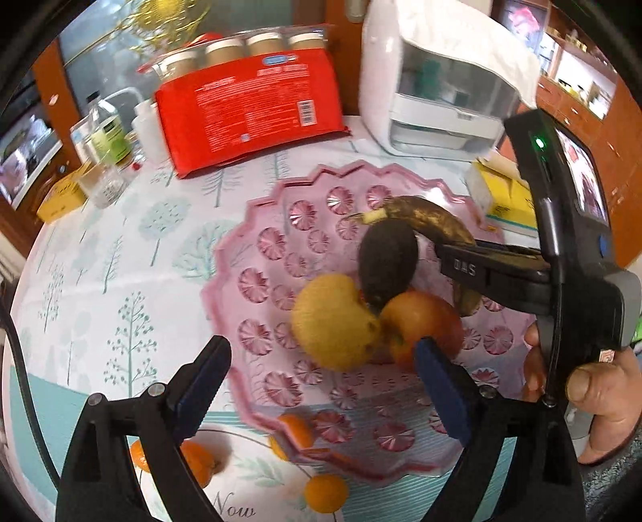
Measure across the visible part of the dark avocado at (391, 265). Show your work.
Physical size ≈ 5.1 cm
Opposite edges: (358, 265), (416, 265)
Apparent size = 416 - 358 = 58 px
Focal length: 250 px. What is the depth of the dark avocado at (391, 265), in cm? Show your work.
Distance = focal length × physical size / apparent size = 250 × 5.1 / 58 = 22.0 cm
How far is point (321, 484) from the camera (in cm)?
13.2
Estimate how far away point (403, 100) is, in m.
0.26
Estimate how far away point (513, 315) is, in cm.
16.8
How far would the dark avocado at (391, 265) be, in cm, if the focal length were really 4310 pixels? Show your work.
Distance = focal length × physical size / apparent size = 4310 × 5.1 / 58 = 379.0 cm
